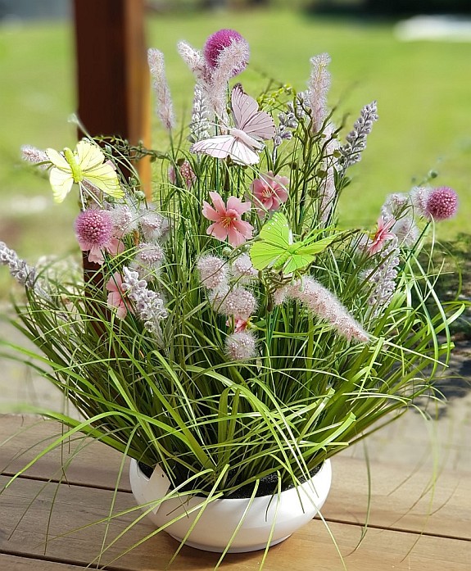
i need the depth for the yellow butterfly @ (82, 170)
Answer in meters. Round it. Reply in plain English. The z-distance from the camera to the yellow butterfly @ (82, 170) is 1.16 meters.
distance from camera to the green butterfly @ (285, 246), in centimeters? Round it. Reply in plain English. The distance from the camera to the green butterfly @ (285, 246) is 108 centimeters.
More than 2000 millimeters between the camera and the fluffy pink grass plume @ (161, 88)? no
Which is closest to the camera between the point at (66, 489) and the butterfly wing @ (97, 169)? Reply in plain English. Looking at the point at (66, 489) and the butterfly wing @ (97, 169), the camera sits closer to the butterfly wing @ (97, 169).
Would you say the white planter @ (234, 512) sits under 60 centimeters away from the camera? no
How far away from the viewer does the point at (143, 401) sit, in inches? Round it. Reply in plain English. The camera sees the point at (143, 401) at a depth of 48 inches.
